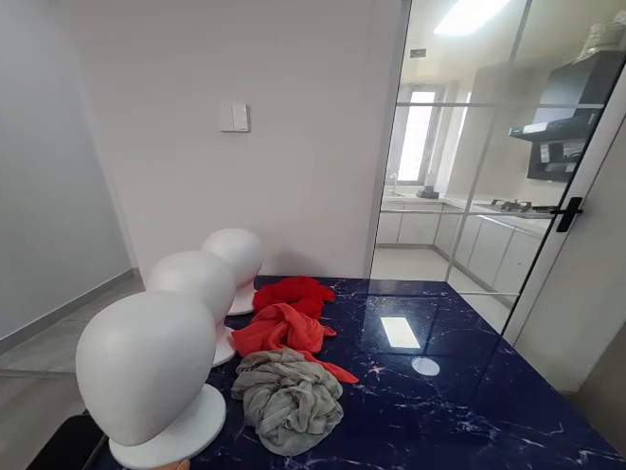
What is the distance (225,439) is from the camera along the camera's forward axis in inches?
15.84

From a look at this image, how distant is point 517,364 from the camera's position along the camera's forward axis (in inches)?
23.19

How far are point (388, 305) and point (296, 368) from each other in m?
0.42

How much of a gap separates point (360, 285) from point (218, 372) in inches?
22.36

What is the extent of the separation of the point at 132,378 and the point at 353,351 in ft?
1.45

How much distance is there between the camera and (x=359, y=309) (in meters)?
0.80

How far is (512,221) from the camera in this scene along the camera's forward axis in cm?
228.1

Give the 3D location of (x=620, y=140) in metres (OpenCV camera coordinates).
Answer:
(1.015, -0.410, 1.039)

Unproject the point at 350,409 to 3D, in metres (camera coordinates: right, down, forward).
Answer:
(0.063, 0.384, 0.458)

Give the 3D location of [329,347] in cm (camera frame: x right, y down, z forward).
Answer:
(3.6, 33.0, 62.7)

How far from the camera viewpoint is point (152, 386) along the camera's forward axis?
0.30 metres

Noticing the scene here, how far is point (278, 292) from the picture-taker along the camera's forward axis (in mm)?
824

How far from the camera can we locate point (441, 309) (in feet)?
2.66

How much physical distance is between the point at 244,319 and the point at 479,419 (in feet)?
1.78

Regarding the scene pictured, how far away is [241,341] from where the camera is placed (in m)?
0.58

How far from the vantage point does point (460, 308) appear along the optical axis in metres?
0.82
